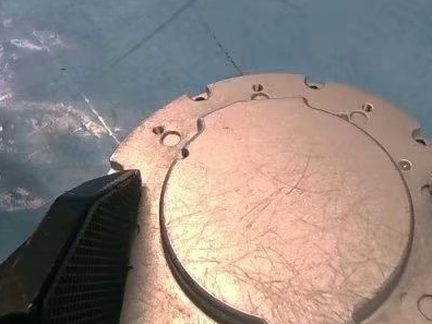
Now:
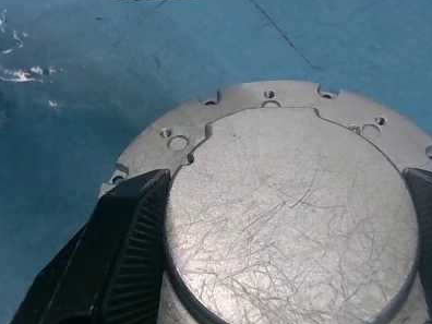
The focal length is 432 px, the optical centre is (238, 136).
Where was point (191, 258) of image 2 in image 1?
moved
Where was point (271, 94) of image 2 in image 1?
moved
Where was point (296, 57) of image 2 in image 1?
hidden
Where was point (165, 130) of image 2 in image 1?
moved
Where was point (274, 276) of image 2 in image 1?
moved
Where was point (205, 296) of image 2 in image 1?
moved
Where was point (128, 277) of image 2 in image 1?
on the gripper
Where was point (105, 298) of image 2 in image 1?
on the gripper
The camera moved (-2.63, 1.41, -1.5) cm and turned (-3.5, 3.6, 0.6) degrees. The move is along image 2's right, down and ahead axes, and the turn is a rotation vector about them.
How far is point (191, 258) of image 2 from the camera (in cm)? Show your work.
Match in image 1: it moved, so can't triangulate
Depth by eye ≈ 8.6 cm
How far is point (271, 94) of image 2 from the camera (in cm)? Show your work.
Match in image 1: it moved, so can't triangulate
Depth by eye ≈ 12.5 cm
